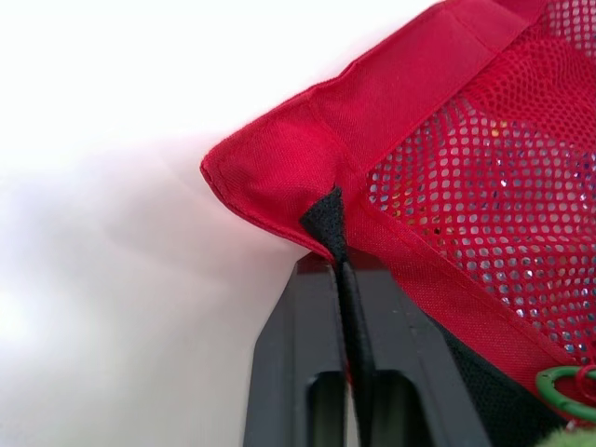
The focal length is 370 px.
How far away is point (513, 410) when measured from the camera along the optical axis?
9.3 cm

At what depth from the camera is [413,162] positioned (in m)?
0.12

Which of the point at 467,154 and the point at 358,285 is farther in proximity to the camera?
the point at 467,154

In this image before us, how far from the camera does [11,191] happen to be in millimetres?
95

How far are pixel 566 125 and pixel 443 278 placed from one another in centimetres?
9.1

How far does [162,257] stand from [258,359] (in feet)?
0.17

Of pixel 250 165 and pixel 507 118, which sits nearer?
pixel 250 165

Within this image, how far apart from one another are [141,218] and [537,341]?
11.9 cm

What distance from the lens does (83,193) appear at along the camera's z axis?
0.325 ft

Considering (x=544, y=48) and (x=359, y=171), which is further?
(x=544, y=48)

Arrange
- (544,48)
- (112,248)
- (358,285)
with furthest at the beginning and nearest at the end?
(544,48), (112,248), (358,285)

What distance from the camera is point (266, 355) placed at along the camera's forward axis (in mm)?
61

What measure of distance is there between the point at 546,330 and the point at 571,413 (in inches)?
0.94

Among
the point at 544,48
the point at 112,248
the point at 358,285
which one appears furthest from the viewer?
the point at 544,48

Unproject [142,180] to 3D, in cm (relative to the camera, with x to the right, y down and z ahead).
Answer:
(-4.5, -1.3, 10.3)

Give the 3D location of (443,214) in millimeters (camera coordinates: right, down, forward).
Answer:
(44, -3, 112)

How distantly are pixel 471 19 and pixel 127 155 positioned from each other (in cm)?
13.2

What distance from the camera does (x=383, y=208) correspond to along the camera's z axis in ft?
0.36

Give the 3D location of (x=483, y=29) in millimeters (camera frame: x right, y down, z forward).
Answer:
(70, -75, 137)

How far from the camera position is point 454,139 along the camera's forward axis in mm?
121

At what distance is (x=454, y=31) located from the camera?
132 millimetres

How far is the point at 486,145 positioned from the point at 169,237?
0.11 metres

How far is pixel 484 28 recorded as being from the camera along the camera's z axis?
137 millimetres
